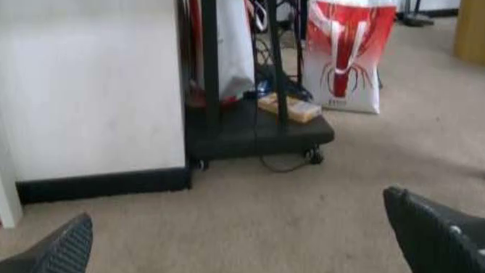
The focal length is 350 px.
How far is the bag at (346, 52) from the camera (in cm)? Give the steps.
True size ≈ 25.1 cm
Edges: (306, 47), (380, 57)
Size in pixels = √((380 - 306)² + (57 - 47)²) = 75 px
Depth = focal length × true size / size in pixels = 350 × 25.1 / 75 = 117.1 cm
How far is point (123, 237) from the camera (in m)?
0.785
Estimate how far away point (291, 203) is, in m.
0.862
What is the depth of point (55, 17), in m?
0.769
